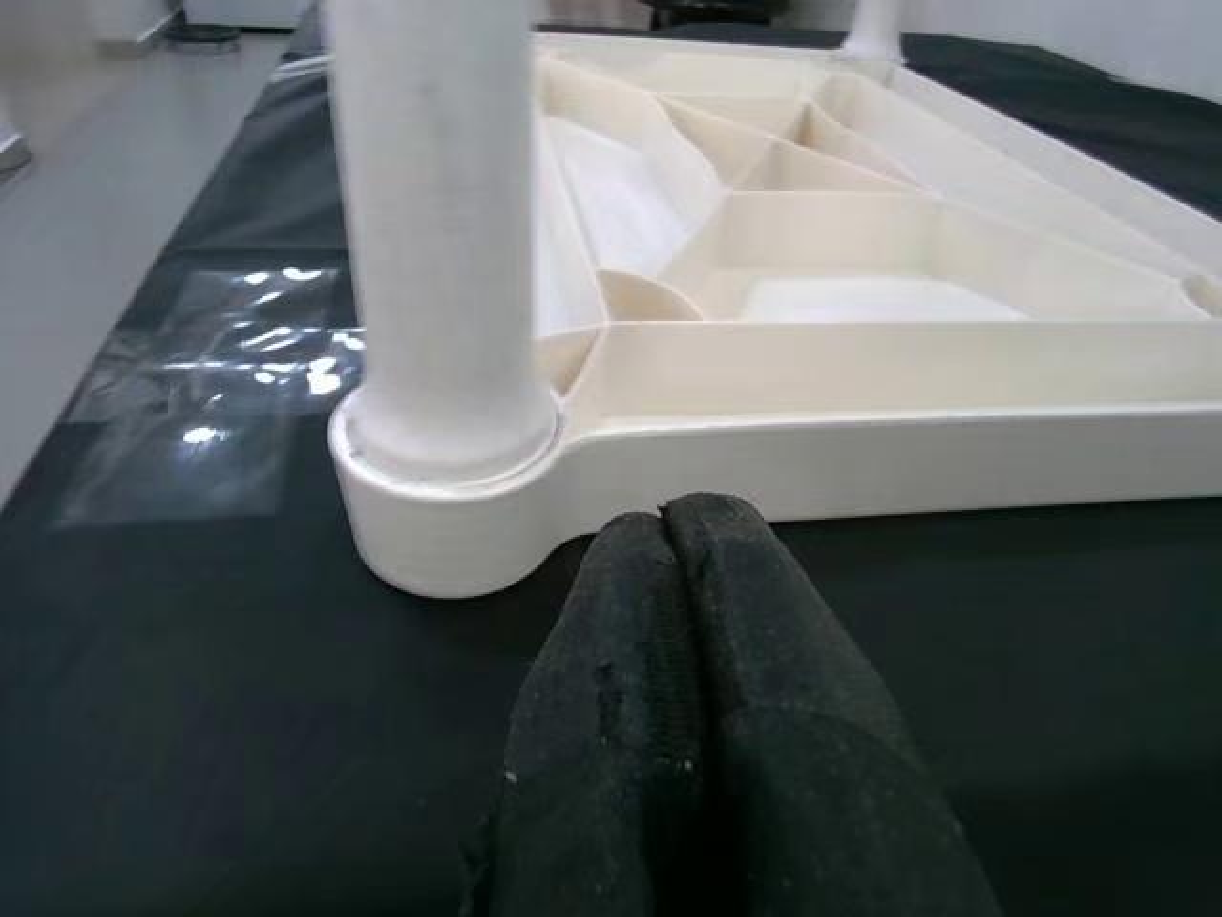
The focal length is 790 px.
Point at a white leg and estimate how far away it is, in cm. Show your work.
Position in the image: (451, 409)
Endpoints: (352, 246), (530, 238)
Size in pixels = sqrt((530 - 352)^2 + (246 - 238)^2) = 178 px
Actual size: about 3.5 cm
Depth = focal length * actual size / size in pixels = 790 * 3.5 / 178 = 15.5 cm
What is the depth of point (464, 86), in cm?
12.9
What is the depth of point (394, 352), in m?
0.16
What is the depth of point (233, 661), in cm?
18.4
